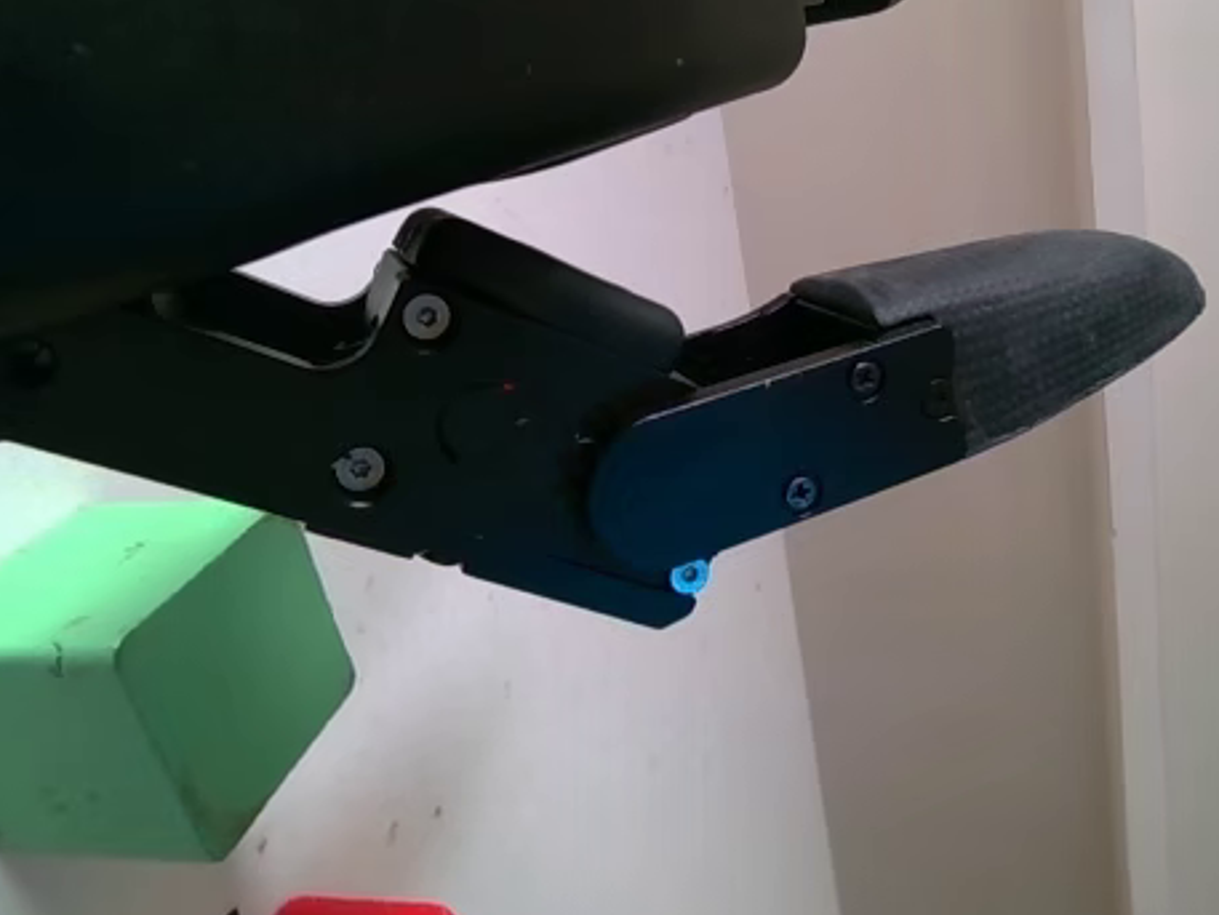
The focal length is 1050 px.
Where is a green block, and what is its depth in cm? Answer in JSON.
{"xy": [121, 702], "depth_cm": 15.9}
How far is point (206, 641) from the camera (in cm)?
17.3
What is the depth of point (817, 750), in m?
0.759
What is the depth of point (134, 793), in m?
0.167
